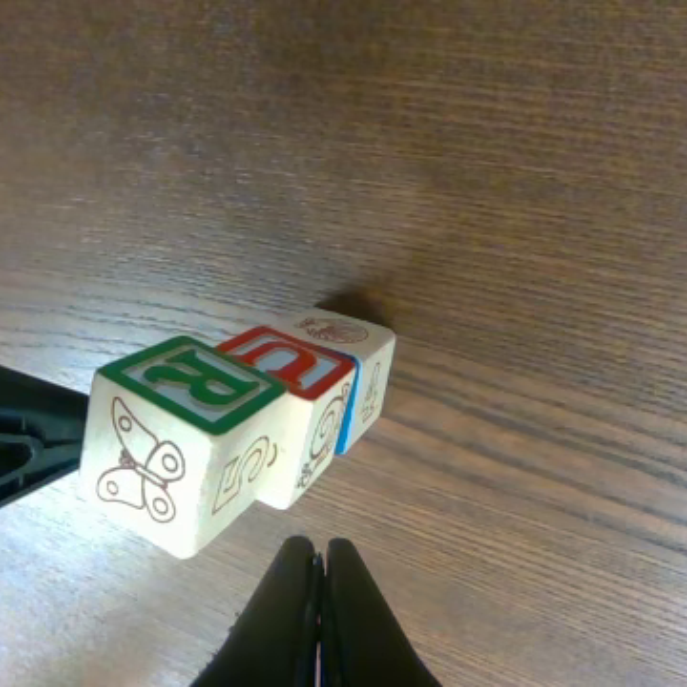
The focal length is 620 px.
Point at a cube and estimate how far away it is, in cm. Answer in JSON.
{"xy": [310, 369], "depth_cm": 14.7}
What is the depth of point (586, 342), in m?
0.166
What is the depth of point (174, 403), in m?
0.116
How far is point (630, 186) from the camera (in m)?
0.152
